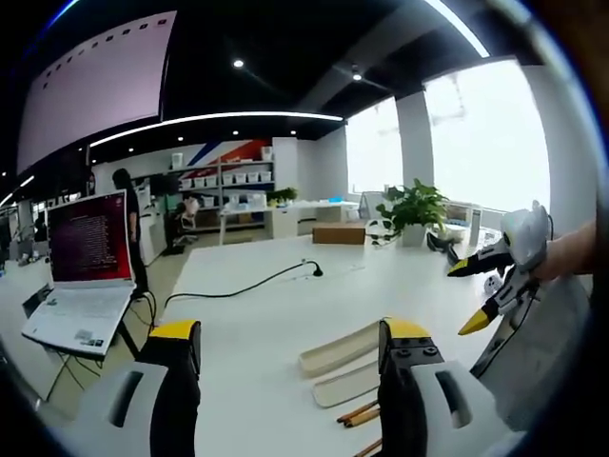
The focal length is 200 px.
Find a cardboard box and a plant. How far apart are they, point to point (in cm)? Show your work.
Cardboard box: at (337, 232), depth ≈ 112.0 cm
Plant: at (417, 205), depth ≈ 97.1 cm
Offset in the image plane ≈ 46.4 cm
Depth offset = 112.0 − 97.1 = 14.9 cm
Distance = √(offset in the image plane² + depth offset²) = √(46.4² + 14.9²) = 48.7 cm
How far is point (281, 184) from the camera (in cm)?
610.1
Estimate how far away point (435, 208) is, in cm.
96.1
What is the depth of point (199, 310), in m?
0.506
